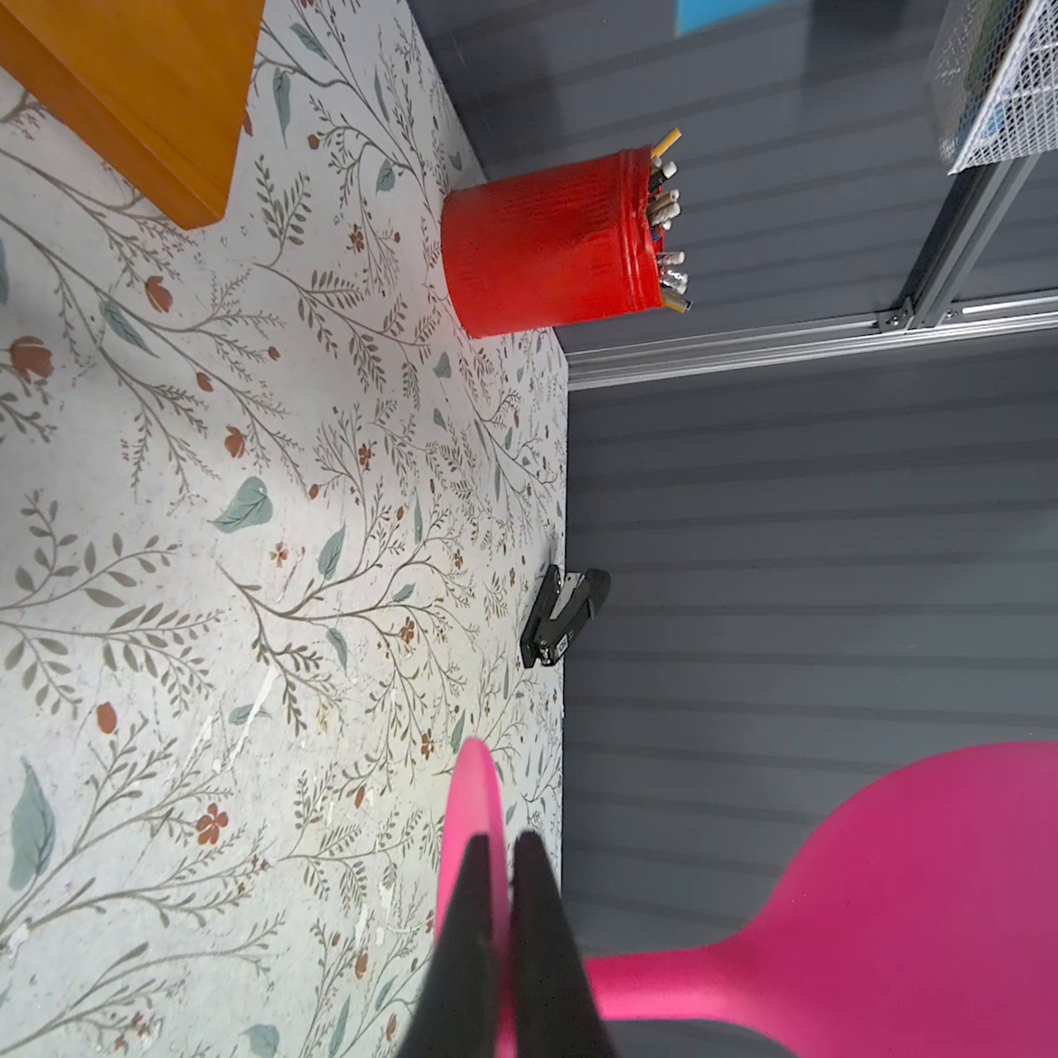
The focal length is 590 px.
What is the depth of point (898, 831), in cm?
10.7
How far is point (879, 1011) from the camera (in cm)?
9.5
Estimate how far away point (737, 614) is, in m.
0.766
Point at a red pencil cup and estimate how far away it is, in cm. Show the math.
Pixel: (544, 236)
Edge pixels: (445, 261), (648, 228)
Span in the image = √((648 - 445)² + (261 - 228)²) = 206 px
Real span ≈ 14.7 cm
Depth = focal length · real span / span in the image = 590 · 14.7 / 206 = 42.1 cm
